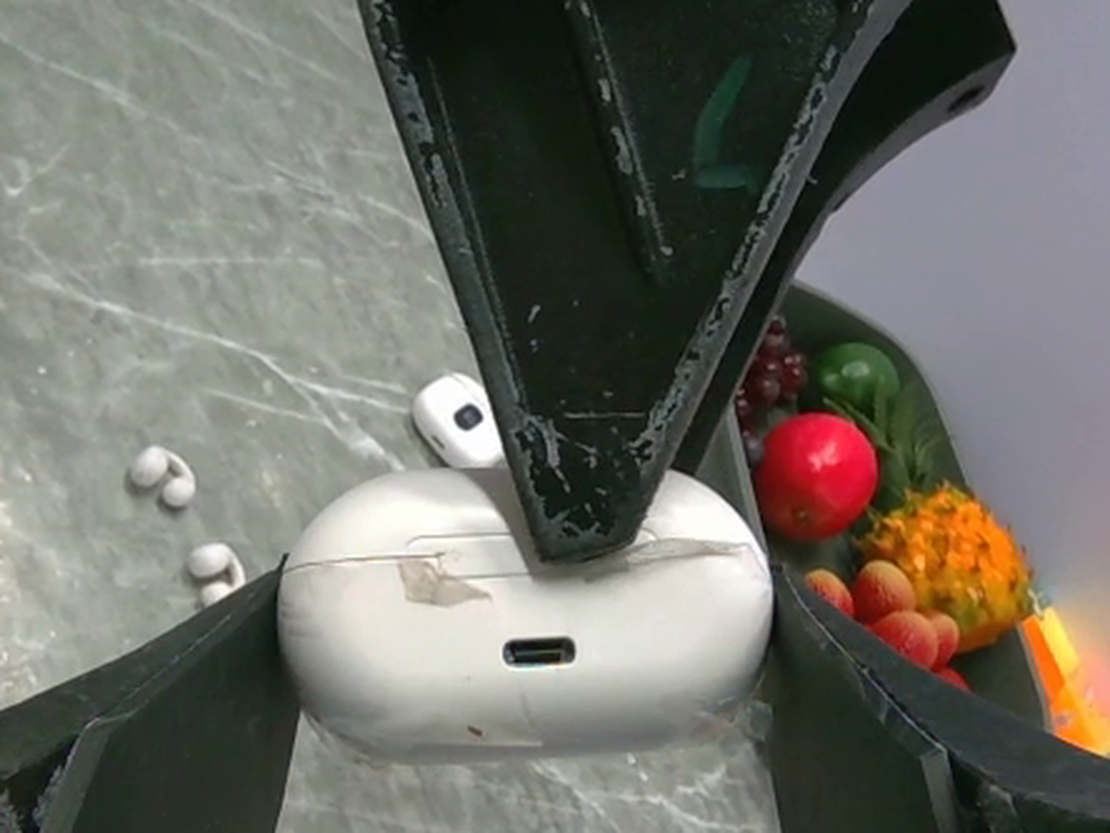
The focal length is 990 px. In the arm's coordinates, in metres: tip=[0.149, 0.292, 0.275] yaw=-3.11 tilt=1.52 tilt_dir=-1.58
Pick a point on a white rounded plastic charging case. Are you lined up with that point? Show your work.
White rounded plastic charging case: pixel (403, 636)
Going straight down, the gripper lands at: (528, 599)
Gap right in the image ≈ -0.024 m
Gap up in the image ≈ -0.017 m
Image right, in the arm's axes = (cos(yaw), sin(yaw)) = (cos(-3.11), sin(-3.11)) = (-1.000, -0.032)
Image up, in the arm's axes = (-sin(yaw), cos(yaw)) = (0.032, -1.000)
Move = gap right × image right + gap up × image up = -0.024 × (-1.000, -0.032) + (-0.017) × (0.032, -1.000) = (0.023, 0.018) m
Goal = tip + move = (0.149, 0.292) + (0.023, 0.018) = (0.172, 0.310) m
Length of the move = √(0.023² + 0.018²) = 0.029 m
Lined up (within 0.02 m)? 0.029 ≥ 0.02, so no
